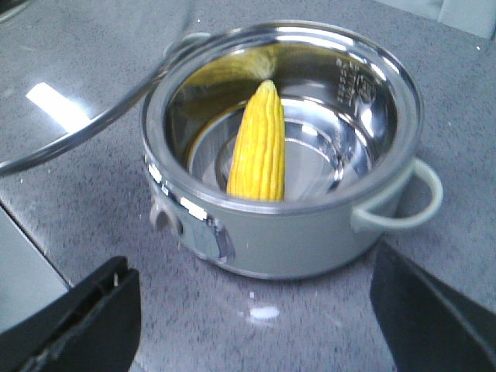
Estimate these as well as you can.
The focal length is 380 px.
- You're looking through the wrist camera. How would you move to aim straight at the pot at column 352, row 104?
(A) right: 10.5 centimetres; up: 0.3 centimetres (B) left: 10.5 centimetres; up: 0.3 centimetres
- (A) right: 10.5 centimetres; up: 0.3 centimetres
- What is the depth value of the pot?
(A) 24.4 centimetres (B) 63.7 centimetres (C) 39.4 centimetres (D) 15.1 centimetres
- (C) 39.4 centimetres
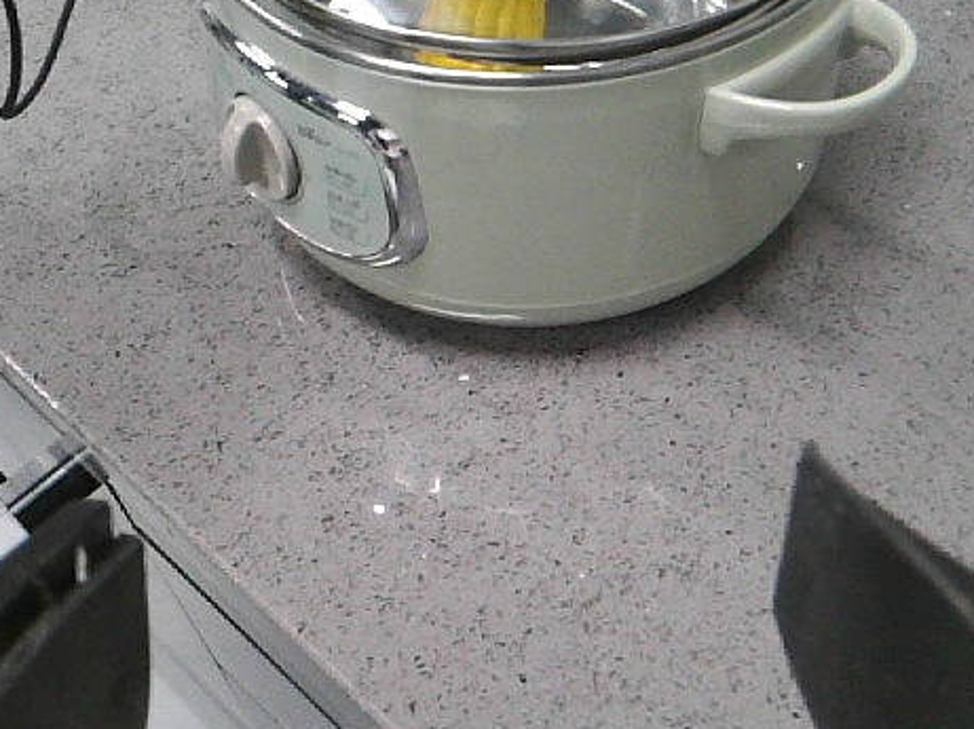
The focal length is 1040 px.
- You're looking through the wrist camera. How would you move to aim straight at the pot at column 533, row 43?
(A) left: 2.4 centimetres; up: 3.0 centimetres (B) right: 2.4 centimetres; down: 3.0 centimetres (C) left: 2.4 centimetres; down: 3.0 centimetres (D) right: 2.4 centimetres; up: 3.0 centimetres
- (D) right: 2.4 centimetres; up: 3.0 centimetres
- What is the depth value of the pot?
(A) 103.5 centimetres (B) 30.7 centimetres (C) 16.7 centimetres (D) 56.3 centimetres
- (B) 30.7 centimetres
